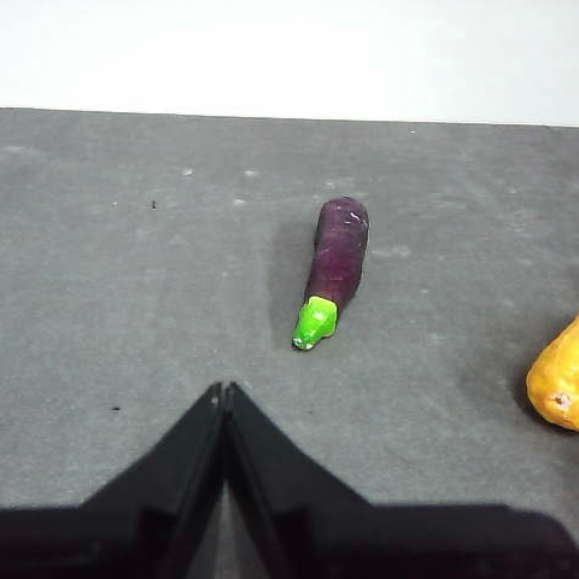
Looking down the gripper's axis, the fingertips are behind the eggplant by two hundred fifteen millimetres.
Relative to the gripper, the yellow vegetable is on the right.
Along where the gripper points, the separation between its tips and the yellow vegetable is one hundred twenty-one millimetres.
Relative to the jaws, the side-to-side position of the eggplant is seventy-one millimetres right.
